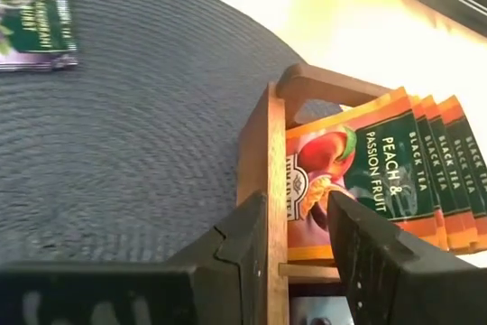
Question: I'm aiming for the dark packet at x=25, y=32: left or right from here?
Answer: left

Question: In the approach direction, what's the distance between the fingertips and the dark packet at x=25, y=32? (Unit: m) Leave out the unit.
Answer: 0.068

